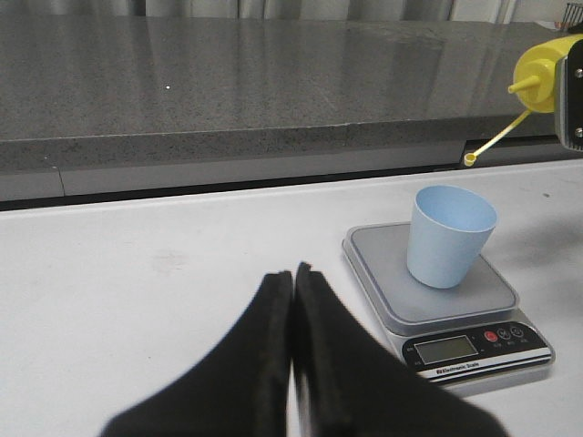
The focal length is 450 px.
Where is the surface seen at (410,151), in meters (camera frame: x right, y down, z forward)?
(0.182, -0.072, 0.687)

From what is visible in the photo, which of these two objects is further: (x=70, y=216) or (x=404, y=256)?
(x=70, y=216)

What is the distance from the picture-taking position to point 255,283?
48.3 centimetres

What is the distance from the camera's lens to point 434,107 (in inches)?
27.17

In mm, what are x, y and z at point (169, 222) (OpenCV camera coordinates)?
(-153, 30, 560)

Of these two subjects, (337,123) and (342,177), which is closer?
(337,123)

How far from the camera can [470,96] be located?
2.450ft

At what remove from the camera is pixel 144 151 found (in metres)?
0.556

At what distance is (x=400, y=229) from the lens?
52.2cm

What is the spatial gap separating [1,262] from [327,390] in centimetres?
52.3

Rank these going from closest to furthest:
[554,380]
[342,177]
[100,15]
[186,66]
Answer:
1. [554,380]
2. [342,177]
3. [186,66]
4. [100,15]

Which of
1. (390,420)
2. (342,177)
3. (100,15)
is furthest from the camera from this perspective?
(100,15)

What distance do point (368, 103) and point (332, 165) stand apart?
11.4 centimetres

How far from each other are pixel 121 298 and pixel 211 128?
235 millimetres

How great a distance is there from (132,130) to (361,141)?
1.005 feet

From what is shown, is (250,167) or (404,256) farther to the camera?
(250,167)

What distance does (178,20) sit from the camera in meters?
1.045

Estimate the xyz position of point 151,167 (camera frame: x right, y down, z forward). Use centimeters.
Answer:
(-18.3, -4.0, 58.3)

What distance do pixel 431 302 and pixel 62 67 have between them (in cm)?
65.0

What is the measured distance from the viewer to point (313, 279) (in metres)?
0.112

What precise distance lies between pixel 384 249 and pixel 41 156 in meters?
0.410

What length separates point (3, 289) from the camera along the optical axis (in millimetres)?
449

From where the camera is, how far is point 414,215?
426 mm
